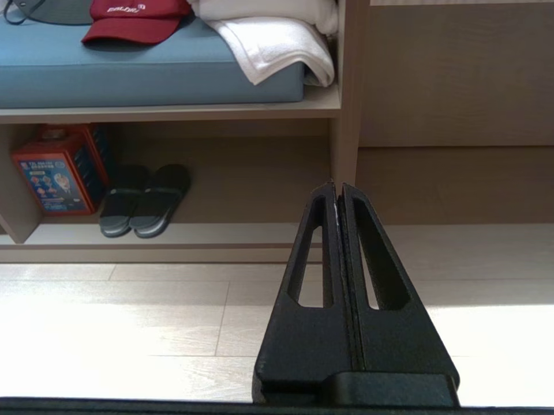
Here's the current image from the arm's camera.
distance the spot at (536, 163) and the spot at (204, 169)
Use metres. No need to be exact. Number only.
1.08
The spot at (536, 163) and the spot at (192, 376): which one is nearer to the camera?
spot at (192, 376)
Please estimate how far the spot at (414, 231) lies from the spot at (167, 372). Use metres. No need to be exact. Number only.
0.70
